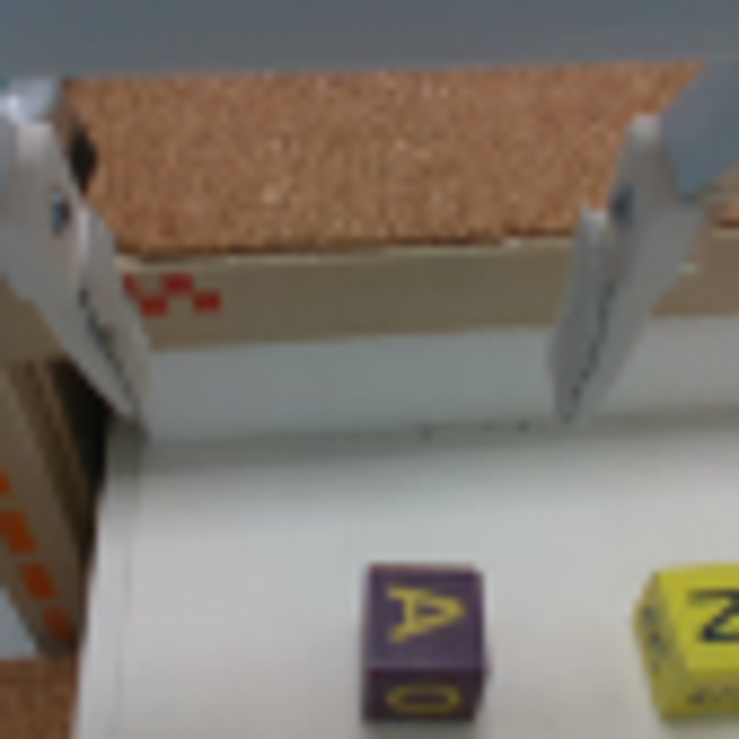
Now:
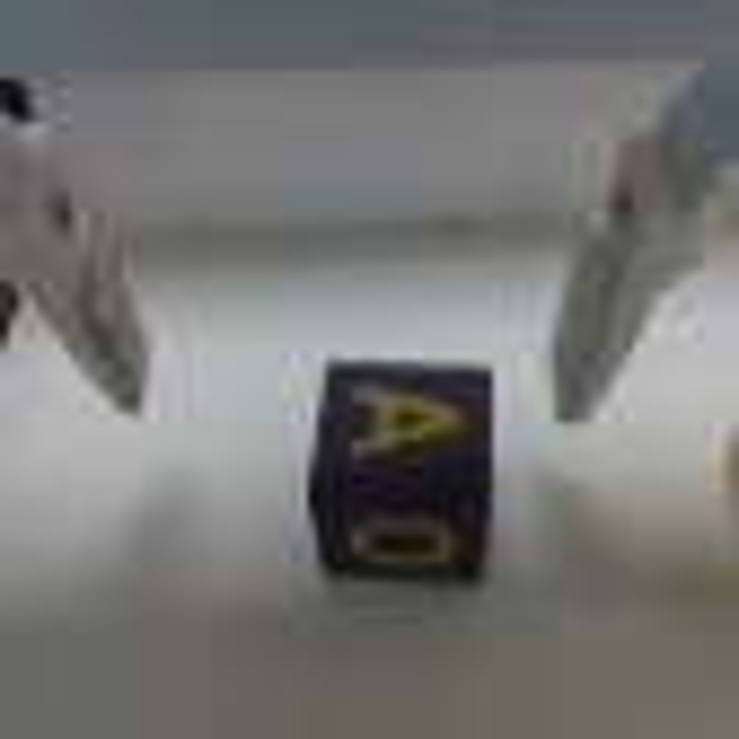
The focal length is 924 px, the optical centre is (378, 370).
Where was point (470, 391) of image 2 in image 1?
[466, 588]
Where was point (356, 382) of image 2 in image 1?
[390, 582]
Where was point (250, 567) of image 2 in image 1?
[308, 714]
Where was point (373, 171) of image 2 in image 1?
[376, 398]
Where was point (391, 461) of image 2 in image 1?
[418, 644]
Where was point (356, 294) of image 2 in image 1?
[364, 490]
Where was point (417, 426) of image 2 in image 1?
[433, 616]
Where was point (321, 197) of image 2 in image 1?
[335, 414]
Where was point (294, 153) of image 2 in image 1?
[320, 388]
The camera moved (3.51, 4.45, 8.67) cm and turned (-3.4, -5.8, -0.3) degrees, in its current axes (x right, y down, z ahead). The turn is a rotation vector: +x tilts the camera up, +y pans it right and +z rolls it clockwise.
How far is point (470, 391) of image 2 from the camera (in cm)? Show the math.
Match in image 1: (466, 588)
Lens distortion: small
With the camera's turn undone = (466, 588) rotated by (3.4, 5.8, 0.3) degrees = (559, 534)
Shift in y = 534 - 391 = 143 px
Pixels from centre = 534 - 370 = 164 px
Depth = (focal length × move down - pixels from centre × move ahead) / shift = (924 × 4.45 - 164 × 8.67) / 143 = (4111.8 - 1421.88) / 143 = 2689.92 / 143 = 18.8 cm
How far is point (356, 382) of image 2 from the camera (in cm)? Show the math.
Match in image 1: (390, 582)
Lens distortion: small
With the camera's turn undone = (390, 582) rotated by (3.4, 5.8, 0.3) degrees = (482, 526)
Shift in y = 526 - 382 = 144 px
Pixels from centre = 526 - 370 = 156 px
Depth = (focal length × move down - pixels from centre × move ahead) / shift = (924 × 4.45 - 156 × 8.67) / 144 = (4111.8 - 1352.52) / 144 = 2759.28 / 144 = 19.2 cm
